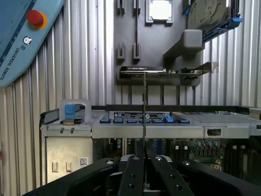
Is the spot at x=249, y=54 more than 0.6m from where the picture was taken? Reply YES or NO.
NO

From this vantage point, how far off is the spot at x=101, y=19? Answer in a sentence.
In this image, the depth of the spot at x=101, y=19 is roughly 0.382m.

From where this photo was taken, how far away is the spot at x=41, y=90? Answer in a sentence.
The camera is separated from the spot at x=41, y=90 by 0.384m.

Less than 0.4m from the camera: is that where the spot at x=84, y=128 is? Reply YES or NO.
YES

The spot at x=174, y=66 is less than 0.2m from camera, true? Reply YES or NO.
NO

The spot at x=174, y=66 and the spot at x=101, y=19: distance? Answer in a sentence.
A straight line from the spot at x=174, y=66 to the spot at x=101, y=19 would be 0.209m long.

